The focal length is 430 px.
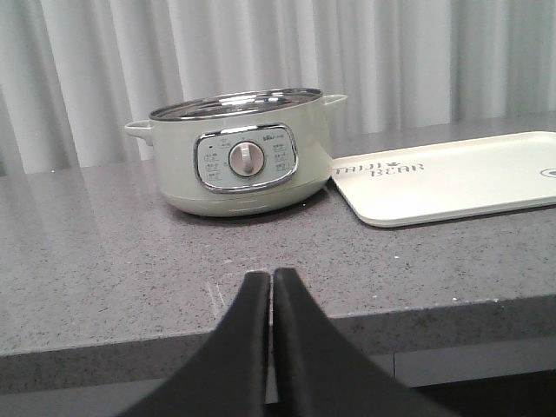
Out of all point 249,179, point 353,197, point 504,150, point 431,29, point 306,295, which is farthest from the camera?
point 431,29

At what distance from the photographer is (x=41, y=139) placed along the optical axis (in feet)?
3.164

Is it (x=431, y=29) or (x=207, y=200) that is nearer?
(x=207, y=200)

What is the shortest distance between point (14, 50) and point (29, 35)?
46mm

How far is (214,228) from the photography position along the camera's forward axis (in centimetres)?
52.1

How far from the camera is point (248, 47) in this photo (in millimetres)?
875

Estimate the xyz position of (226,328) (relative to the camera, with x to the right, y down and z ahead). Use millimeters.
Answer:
(-8, 27, 86)

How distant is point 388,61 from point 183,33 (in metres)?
0.424

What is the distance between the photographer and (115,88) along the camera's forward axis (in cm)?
94.6

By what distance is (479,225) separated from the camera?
0.442m

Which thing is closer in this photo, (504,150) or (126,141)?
(504,150)

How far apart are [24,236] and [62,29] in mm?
493

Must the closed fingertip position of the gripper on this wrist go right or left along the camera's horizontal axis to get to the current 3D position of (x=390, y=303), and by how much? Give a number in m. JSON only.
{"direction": "right", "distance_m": 0.095}

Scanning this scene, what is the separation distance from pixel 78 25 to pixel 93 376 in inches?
30.54

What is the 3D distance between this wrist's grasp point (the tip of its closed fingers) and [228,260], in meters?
0.319

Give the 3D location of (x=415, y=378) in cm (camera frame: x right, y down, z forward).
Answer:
(12.1, 15.3, 35.8)

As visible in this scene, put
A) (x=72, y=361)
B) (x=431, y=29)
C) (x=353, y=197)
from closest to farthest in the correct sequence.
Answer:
(x=72, y=361) → (x=353, y=197) → (x=431, y=29)

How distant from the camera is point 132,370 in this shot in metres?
0.342

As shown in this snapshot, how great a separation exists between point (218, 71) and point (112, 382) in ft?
2.344

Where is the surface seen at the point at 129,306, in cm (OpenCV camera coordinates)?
(-12.0, 10.0, 37.8)

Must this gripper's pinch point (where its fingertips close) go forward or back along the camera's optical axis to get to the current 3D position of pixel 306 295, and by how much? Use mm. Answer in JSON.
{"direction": "back", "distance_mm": 22}

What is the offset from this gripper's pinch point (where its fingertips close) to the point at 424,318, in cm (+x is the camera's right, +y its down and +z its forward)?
(11.8, 6.6, 20.8)

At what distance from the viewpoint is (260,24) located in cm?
87.0

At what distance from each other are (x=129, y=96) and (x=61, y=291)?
1.894 feet

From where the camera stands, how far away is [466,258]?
0.384 meters

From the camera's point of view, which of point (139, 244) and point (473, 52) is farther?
point (473, 52)

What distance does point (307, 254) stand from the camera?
42.6cm
